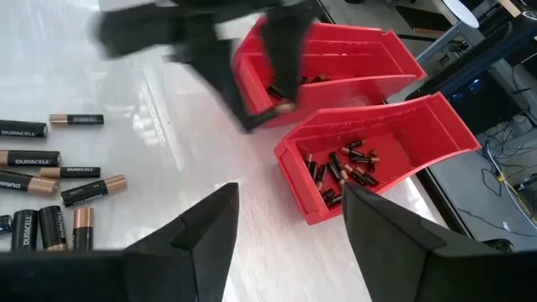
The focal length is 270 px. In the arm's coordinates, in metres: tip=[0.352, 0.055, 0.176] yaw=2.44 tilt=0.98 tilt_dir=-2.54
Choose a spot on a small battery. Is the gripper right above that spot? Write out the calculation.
Small battery: at (13, 128)
Going straight down, the gripper lands at: (205, 266)
Error right in the image ≈ -0.181 m
Error up in the image ≈ 0.095 m
Image right, in the arm's axes = (cos(yaw), sin(yaw)) = (cos(2.44), sin(2.44)) = (-0.764, 0.645)
Image up, in the arm's axes = (-sin(yaw), cos(yaw)) = (-0.645, -0.764)
Move = error right × image right + error up × image up = -0.181 × (-0.764, 0.645) + 0.095 × (-0.645, -0.764) = (0.077, -0.189) m
Goal = tip + move = (0.352, 0.055) + (0.077, -0.189) = (0.429, -0.134) m
Distance to move = √(0.077² + (-0.189)²) = 0.204 m
Lined up (within 0.02 m)? 0.204 ≥ 0.02, so no
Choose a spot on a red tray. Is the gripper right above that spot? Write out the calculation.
Red tray: at (414, 130)
Going straight down, the gripper lands at: (205, 266)
Error right in the image ≈ 0.321 m
Error up in the image ≈ 0.229 m
Image right, in the arm's axes = (cos(yaw), sin(yaw)) = (cos(2.44), sin(2.44)) = (-0.764, 0.645)
Image up, in the arm's axes = (-sin(yaw), cos(yaw)) = (-0.645, -0.764)
Move = error right × image right + error up × image up = 0.321 × (-0.764, 0.645) + 0.229 × (-0.645, -0.764) = (-0.393, 0.032) m
Goal = tip + move = (0.352, 0.055) + (-0.393, 0.032) = (-0.041, 0.087) m
Distance to move = √((-0.393)² + 0.032²) = 0.394 m
Lined up (within 0.02 m)? 0.394 ≥ 0.02, so no
